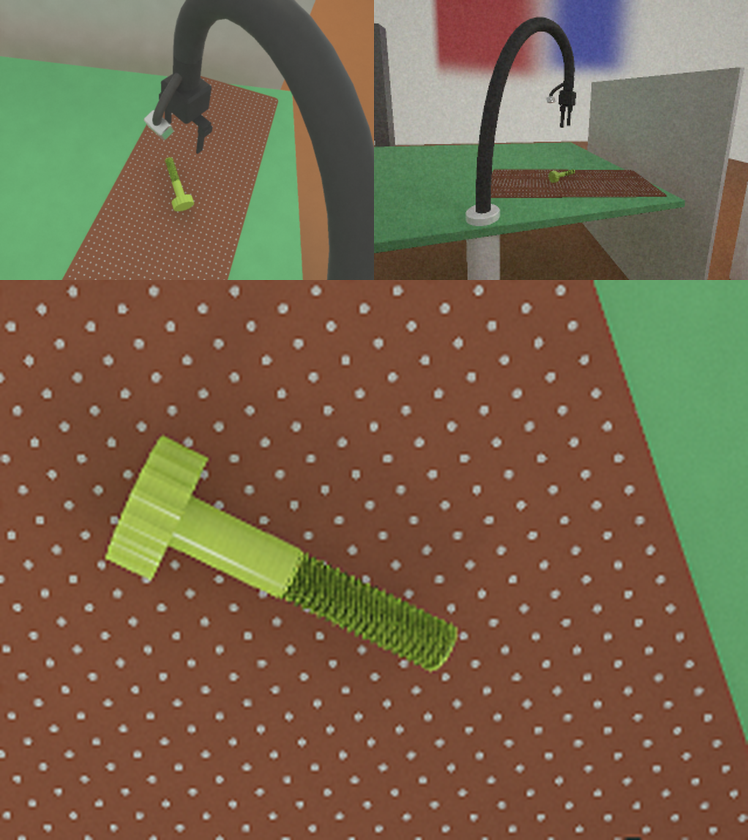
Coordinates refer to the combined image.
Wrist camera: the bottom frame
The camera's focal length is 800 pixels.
The photo places the spot at (605, 340) at a depth of 33 cm.
From the lens, the bolt located at (263, 561) is about 28 cm away.
The camera sees the spot at (715, 343) at a depth of 34 cm.
Looking through the camera, the spot at (502, 388) is about 32 cm away.
The spot at (291, 656) lies at roughly 32 cm from the camera.
The bolt located at (263, 561) lies at a distance from the spot at (605, 340) of about 15 cm.
The distance from the spot at (291, 656) to the spot at (502, 388) is 13 cm.
